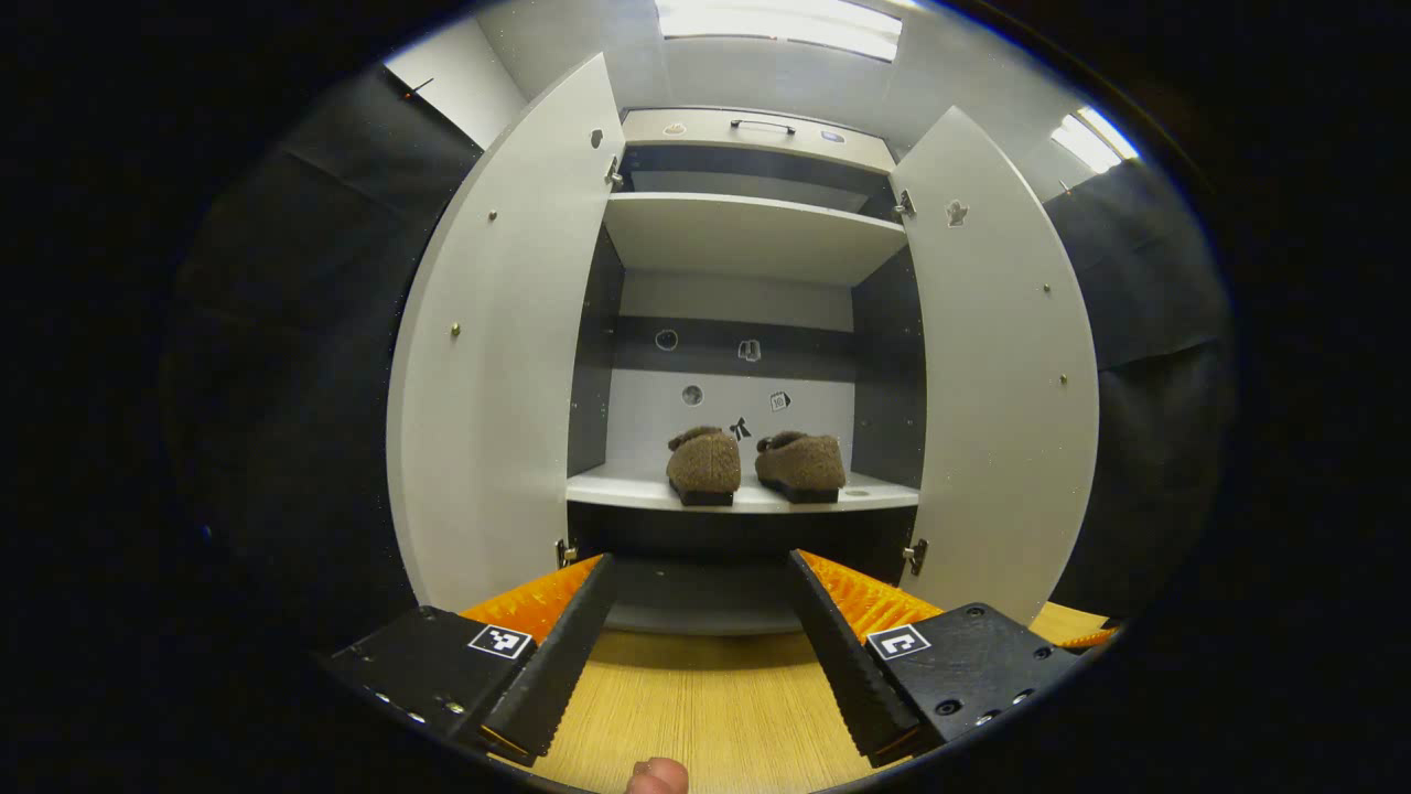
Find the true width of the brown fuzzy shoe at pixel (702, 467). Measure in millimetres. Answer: My estimate is 82mm.
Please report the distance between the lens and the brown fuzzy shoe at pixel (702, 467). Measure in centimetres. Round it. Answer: About 36cm from the camera.
